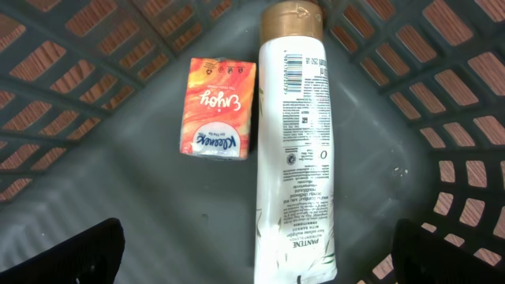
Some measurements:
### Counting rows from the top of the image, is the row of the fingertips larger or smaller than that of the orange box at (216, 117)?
Larger.

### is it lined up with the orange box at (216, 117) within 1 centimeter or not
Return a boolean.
False

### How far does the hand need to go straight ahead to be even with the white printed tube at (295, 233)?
6.8 centimeters.

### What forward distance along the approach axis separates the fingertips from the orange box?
11.1 centimeters.

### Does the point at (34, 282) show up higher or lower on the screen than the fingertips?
Lower.

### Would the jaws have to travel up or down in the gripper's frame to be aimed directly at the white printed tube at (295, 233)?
Down.

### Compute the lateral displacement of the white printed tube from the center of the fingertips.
Right 3.1 centimeters.

